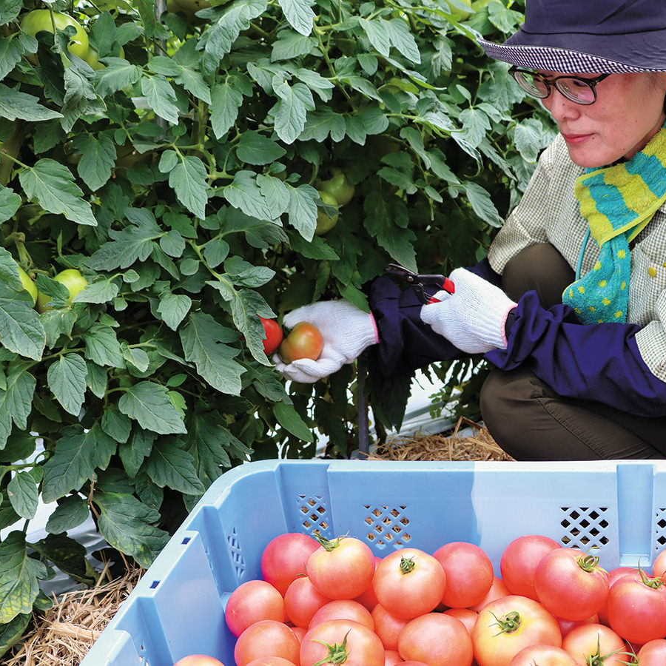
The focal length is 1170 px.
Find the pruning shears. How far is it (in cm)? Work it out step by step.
Position in the image: (422, 283)
Edge pixels: (386, 268), (452, 292)
Apparent size = √((452 - 386)² + (292 - 268)²) = 70 px
Physical size ≈ 9.8 cm
Depth = focal length · physical size / apparent size = 1170 · 9.8 / 70 = 163.8 cm
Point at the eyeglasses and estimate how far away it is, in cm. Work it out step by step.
Position in the image: (561, 83)
Edge pixels: (509, 73), (595, 90)
Apparent size = √((595 - 509)² + (90 - 73)²) = 88 px
Physical size ≈ 10.9 cm
Depth = focal length · physical size / apparent size = 1170 · 10.9 / 88 = 144.9 cm
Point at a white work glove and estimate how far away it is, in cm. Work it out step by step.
Position in the image: (335, 339)
Edge pixels: (283, 373), (369, 313)
Apparent size = √((369 - 283)² + (373 - 313)²) = 105 px
Physical size ≈ 14.8 cm
Depth = focal length · physical size / apparent size = 1170 · 14.8 / 105 = 164.9 cm
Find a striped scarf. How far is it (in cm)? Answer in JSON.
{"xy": [638, 200], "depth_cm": 154.7}
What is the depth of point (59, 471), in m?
1.40
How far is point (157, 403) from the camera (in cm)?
139.5
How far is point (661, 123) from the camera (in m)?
1.53
